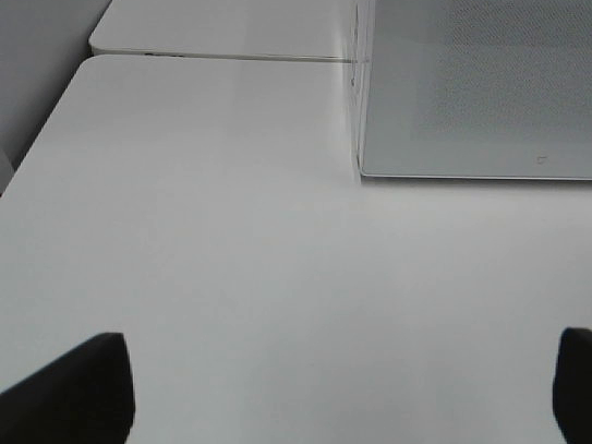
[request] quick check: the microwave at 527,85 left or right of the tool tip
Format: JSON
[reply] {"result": "right"}
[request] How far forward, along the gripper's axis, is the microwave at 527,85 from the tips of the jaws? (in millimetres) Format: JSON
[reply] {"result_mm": 345}
